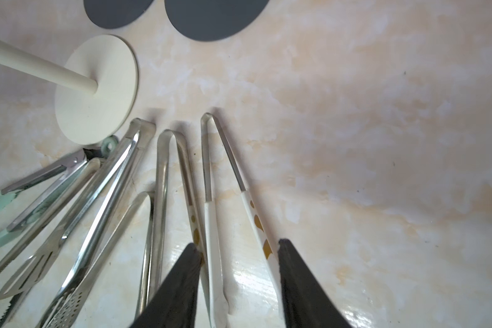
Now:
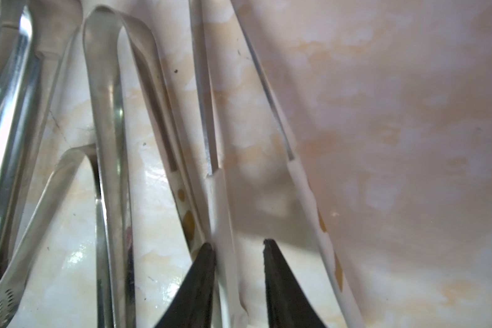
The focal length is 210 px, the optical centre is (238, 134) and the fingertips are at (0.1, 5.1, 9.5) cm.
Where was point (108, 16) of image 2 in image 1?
[167, 132]
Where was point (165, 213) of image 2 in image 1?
[183, 231]
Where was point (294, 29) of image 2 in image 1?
[245, 135]
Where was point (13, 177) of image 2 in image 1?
[105, 215]
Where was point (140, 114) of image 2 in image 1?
[176, 175]
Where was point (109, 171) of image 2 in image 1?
[158, 205]
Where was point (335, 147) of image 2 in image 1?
[267, 188]
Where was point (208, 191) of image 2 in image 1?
[205, 213]
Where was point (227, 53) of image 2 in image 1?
[217, 145]
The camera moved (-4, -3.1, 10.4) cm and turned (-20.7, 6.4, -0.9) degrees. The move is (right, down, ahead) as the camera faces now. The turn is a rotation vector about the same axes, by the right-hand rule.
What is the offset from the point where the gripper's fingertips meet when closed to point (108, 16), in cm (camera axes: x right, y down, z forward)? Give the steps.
In image 1: (167, 132)
Lens distortion: small, but non-square pixels can throw off triangulation
Estimated depth: about 9.6 cm
Right of the camera: about -6.0 cm
Down from the camera: about -5.1 cm
Offset = (right, down, depth) - fingertips = (-6.0, -5.1, 9.6) - (0.1, 5.1, 9.5) = (-6.1, -10.2, 0.1) cm
Is that point where the fingertips would close? no
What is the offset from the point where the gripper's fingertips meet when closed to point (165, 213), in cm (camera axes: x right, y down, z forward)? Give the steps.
In image 1: (183, 231)
Lens distortion: small, but non-square pixels can throw off triangulation
Estimated depth: about 12.1 cm
Right of the camera: about -4.2 cm
Down from the camera: about 4.2 cm
Offset = (right, down, depth) - fingertips = (-4.2, 4.2, 12.1) - (0.1, 5.1, 9.5) = (-4.3, -0.9, 2.6) cm
Is that point where the fingertips would close? no
